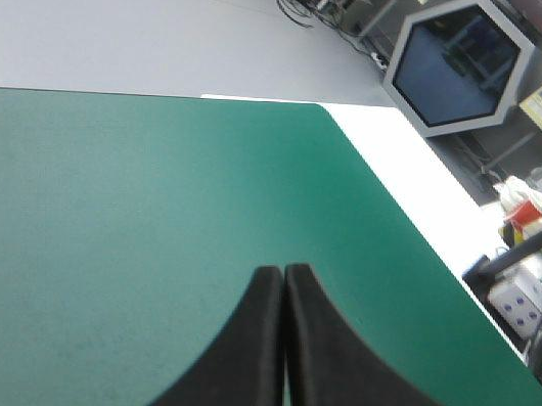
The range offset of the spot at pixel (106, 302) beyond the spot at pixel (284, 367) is 12.4 in.
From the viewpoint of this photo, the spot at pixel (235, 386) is 2.9 in away.
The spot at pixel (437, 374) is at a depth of 25.7 in.
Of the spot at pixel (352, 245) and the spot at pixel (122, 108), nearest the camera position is the spot at pixel (122, 108).
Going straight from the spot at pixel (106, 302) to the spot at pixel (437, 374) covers 17.1 in.
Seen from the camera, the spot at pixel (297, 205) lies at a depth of 27.5 in.
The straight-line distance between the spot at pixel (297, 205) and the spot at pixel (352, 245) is 4.0 in.
